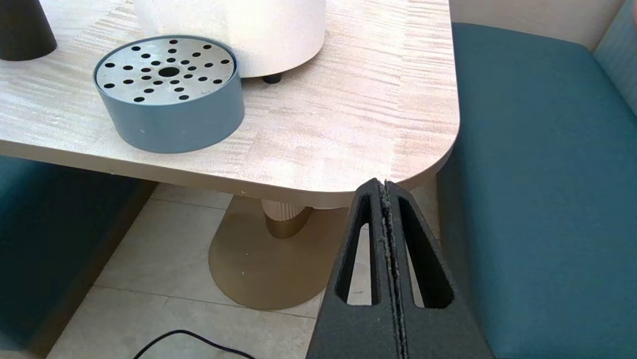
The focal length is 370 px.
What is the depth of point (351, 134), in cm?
36.6
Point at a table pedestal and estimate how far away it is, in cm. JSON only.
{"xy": [269, 270], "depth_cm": 109.3}
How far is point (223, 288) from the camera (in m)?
1.047
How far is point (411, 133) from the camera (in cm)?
37.5
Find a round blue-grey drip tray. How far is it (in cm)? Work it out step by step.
Location: (167, 80)
Edge pixels: (105, 106), (240, 81)
Apparent size = √((240 - 105)² + (106 - 81)²) = 137 px
Physical size ≈ 11.1 cm
Depth = focal length · physical size / apparent size = 370 · 11.1 / 137 = 30.0 cm
